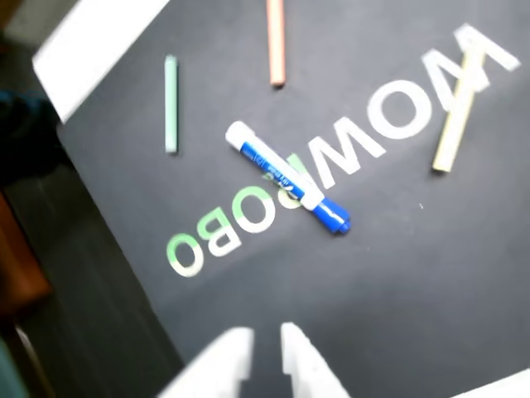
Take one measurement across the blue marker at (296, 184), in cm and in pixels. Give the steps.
Actual size ≈ 12.1 cm
Opposite edges: (229, 128), (348, 229)
Size in pixels = √((348 - 229)² + (229 - 128)²) = 156 px
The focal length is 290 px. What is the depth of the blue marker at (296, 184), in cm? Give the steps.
Depth = focal length × actual size / size in pixels = 290 × 12.1 / 156 = 22.5 cm
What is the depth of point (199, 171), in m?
0.26
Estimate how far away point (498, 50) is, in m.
0.18
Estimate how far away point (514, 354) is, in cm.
19.5
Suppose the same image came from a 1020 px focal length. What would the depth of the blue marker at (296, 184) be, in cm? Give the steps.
Depth = focal length × actual size / size in pixels = 1020 × 12.1 / 156 = 79.1 cm
